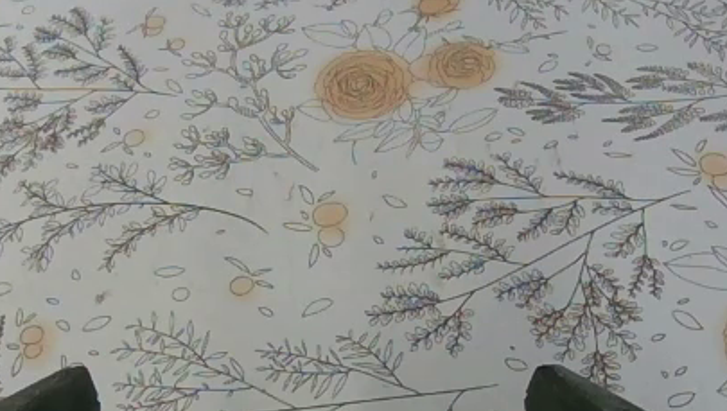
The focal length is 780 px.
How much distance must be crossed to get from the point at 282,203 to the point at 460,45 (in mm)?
104

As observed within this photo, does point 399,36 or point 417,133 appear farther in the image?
point 399,36

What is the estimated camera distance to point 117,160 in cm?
31.5

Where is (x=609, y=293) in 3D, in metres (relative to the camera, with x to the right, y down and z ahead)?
(0.081, 0.030, 0.260)

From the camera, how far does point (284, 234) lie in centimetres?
28.6

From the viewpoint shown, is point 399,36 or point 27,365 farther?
point 399,36

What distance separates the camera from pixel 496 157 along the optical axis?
298 mm

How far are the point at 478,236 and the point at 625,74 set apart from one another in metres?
0.095

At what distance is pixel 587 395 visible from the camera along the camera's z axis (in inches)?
4.79

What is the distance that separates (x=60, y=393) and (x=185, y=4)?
27.4 centimetres

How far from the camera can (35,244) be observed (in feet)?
0.962

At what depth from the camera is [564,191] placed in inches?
11.26

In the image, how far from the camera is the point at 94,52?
1.163 ft

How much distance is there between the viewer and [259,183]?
0.986ft

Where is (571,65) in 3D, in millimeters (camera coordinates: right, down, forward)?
(82, -55, 321)

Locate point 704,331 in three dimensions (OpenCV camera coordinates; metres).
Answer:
(0.108, 0.040, 0.249)

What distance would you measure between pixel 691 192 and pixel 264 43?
18.4 cm

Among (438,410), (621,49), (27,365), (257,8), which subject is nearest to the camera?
(438,410)

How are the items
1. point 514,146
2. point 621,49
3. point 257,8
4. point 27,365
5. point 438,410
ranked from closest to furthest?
point 438,410, point 27,365, point 514,146, point 621,49, point 257,8

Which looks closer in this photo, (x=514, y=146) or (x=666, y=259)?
(x=666, y=259)

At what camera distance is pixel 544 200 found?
285 millimetres

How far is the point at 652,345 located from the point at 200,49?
22.3 cm

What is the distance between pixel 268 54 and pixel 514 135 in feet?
0.369
